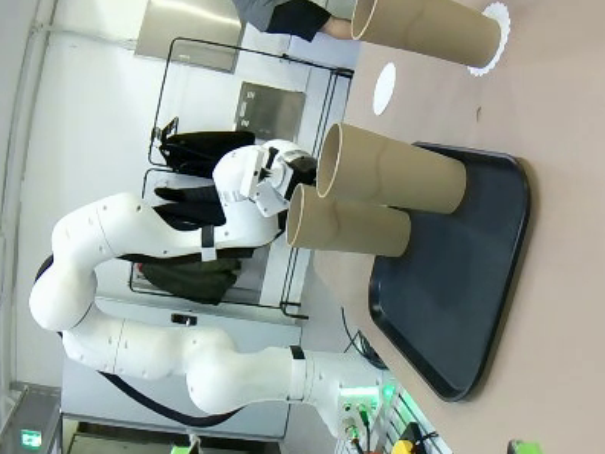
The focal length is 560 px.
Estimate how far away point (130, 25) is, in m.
3.642
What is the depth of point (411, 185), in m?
0.595
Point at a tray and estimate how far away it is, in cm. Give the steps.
Pixel: (437, 298)
Edge pixels: (412, 365), (485, 153)
Apparent size = √((485 − 412)² + (365 − 153)²) = 224 px
Actual size ≈ 26.5 cm
Depth = focal length × actual size ÷ apparent size = 560 × 26.5 ÷ 224 = 66.2 cm
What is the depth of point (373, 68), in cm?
100.0
